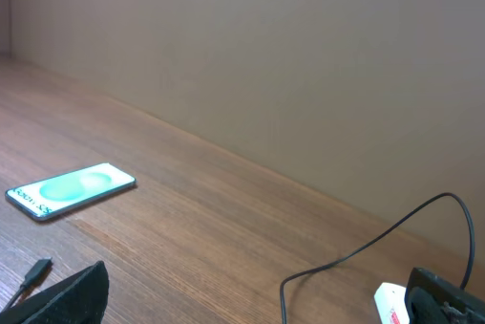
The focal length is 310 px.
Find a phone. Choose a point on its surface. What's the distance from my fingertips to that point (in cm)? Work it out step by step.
Where the fingertips would meet: pixel (256, 282), depth: about 9.5 cm
Phone: pixel (49, 197), depth: about 37.3 cm
Ahead = object depth - fingertip depth = 37.3 - 9.5 = 27.8 cm
Right of the fingertips: about -25.3 cm
Down from the fingertips: about 0.0 cm
Total distance = sqrt(ahead^2 + right^2 + down^2) = sqrt(27.8^2 + (-25.3)^2 + 0.0^2) = 37.6 cm
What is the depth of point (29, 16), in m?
0.817
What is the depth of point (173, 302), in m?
0.303
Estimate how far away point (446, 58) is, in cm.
49.7
